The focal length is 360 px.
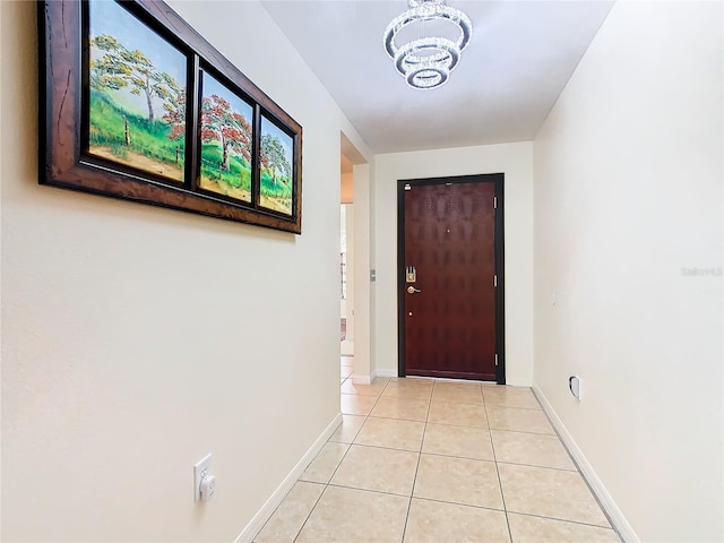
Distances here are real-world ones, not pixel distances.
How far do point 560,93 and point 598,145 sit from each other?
901mm

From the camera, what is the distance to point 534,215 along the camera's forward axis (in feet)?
11.4

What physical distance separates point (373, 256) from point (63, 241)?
125 inches

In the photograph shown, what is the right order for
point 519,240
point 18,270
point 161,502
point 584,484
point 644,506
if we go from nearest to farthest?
point 18,270 → point 161,502 → point 644,506 → point 584,484 → point 519,240

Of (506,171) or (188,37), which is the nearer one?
(188,37)

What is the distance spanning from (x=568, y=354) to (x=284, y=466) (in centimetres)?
188

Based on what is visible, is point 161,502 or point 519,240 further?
point 519,240

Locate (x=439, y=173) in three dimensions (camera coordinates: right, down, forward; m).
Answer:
(0.81, -1.02, 3.80)

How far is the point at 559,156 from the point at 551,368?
1594 millimetres

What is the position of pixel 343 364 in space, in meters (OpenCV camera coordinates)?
(-0.23, 1.14, 4.44)

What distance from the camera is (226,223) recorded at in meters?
1.42

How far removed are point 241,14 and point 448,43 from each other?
0.88 metres

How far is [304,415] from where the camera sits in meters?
2.10

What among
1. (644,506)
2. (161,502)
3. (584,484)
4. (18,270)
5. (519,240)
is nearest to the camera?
(18,270)

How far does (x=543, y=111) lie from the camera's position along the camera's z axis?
2.84 m

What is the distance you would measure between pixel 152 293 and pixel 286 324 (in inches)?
34.5

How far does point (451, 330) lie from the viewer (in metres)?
3.77

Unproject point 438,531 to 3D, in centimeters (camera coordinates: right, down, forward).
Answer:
(34, 114, 160)

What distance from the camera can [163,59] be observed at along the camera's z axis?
107cm

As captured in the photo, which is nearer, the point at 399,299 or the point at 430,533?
the point at 430,533

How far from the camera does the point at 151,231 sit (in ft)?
3.51

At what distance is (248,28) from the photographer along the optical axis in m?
1.57

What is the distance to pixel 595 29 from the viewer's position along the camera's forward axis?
184 centimetres
